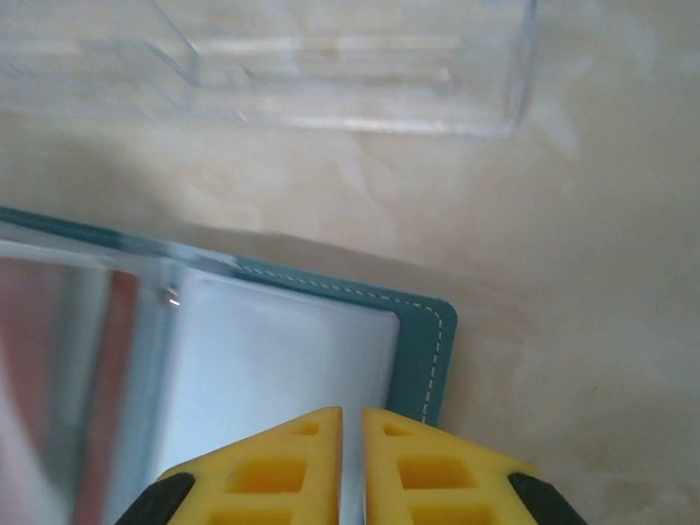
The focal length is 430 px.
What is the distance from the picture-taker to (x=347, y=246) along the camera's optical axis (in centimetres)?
11.7

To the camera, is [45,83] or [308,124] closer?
[308,124]

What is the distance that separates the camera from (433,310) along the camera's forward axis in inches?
4.25

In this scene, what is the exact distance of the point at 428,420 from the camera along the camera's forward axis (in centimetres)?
10.6

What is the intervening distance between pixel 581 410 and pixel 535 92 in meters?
0.077

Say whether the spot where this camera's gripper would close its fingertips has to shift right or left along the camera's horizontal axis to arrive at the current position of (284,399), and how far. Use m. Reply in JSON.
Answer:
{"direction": "left", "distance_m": 0.017}

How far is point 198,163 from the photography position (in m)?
0.133

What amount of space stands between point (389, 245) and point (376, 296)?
0.014 meters

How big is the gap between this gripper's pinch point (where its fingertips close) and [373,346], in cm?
2.1

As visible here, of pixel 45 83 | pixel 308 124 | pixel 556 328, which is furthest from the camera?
pixel 45 83

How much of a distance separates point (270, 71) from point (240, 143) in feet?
0.077

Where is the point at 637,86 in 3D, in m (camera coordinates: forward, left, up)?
(0.100, -0.068, 0.042)

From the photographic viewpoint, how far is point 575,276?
0.331 ft

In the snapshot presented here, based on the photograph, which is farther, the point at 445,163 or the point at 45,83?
the point at 45,83

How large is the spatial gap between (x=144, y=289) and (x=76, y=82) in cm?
8.8

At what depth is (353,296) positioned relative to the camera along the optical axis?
0.366ft

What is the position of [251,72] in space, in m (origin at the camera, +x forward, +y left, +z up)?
(0.130, 0.030, 0.059)

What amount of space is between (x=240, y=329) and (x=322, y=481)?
59 millimetres

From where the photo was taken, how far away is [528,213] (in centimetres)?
10.5

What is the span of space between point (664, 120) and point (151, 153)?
0.143 meters

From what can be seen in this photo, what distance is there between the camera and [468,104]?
0.111 metres

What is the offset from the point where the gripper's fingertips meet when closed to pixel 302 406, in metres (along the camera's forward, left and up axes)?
(0.015, 0.013, 0.000)

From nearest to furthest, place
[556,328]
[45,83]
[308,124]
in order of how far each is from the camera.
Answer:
[556,328] → [308,124] → [45,83]

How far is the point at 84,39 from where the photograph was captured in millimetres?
151

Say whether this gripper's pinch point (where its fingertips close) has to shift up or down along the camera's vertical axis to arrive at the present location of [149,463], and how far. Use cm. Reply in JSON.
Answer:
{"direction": "down", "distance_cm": 2.0}

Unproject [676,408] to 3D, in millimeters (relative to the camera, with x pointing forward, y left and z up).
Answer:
(93, -71, -31)
